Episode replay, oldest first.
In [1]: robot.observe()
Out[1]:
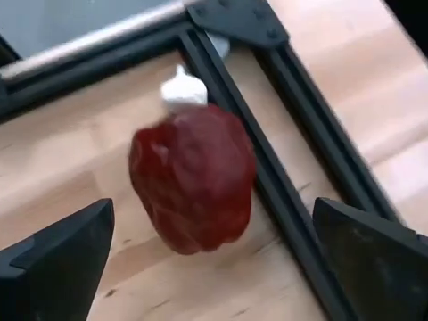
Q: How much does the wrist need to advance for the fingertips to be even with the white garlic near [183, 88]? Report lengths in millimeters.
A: 111
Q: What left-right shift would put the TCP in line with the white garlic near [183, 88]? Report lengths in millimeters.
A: left 17
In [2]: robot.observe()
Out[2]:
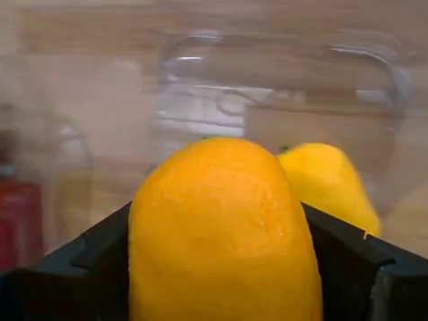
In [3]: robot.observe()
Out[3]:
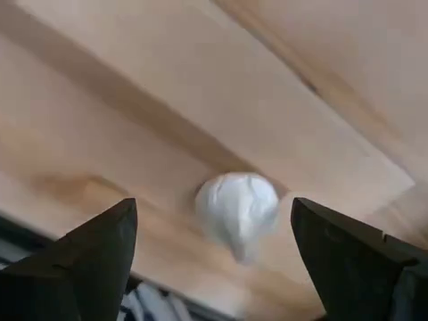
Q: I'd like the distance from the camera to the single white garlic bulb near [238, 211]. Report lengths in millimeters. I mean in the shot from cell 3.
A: 105
